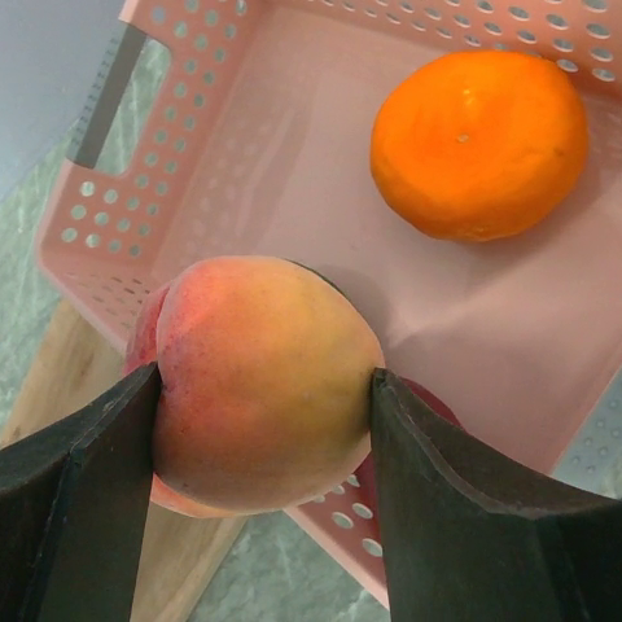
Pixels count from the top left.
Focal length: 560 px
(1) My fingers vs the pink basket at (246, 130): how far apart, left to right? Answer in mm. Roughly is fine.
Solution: left 20
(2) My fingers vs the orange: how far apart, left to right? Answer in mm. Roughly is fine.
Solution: right 78
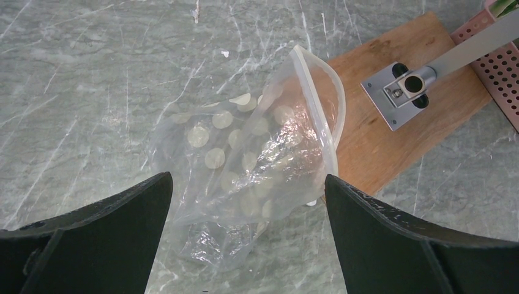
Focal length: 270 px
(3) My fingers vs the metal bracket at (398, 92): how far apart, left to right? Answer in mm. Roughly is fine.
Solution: right 233
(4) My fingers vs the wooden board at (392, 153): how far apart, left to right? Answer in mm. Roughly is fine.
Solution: right 223
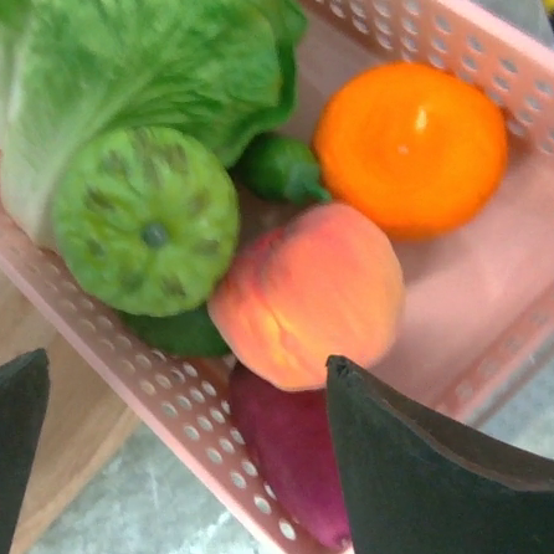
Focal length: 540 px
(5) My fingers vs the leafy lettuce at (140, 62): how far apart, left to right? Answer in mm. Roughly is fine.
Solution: left 21
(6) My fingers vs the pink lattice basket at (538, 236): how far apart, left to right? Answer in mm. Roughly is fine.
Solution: right 164
